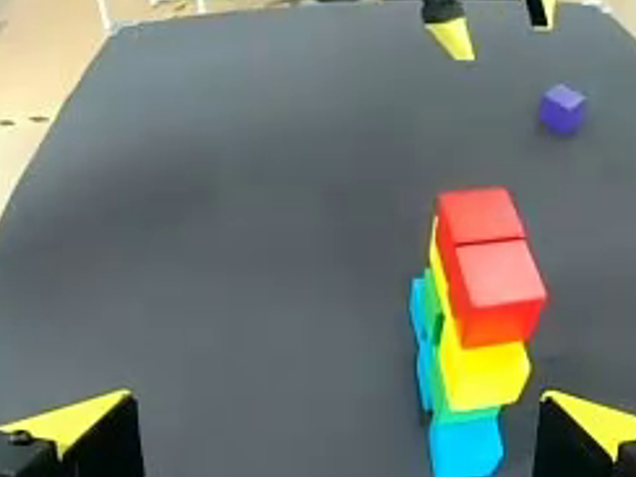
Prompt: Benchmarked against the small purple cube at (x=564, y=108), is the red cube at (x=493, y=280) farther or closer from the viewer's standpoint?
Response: closer

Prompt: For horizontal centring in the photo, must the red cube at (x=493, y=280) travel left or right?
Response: left

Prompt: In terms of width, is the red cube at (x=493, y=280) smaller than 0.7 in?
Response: nope

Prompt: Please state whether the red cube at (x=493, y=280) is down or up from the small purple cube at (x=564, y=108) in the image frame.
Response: down

